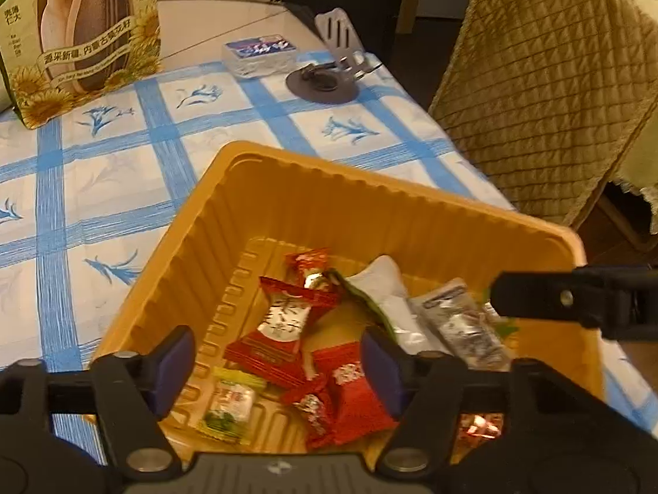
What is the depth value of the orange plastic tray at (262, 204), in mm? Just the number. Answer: 320
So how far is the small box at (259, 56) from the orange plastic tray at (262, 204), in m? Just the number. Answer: 0.249
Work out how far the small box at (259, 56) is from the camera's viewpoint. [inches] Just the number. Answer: 19.2
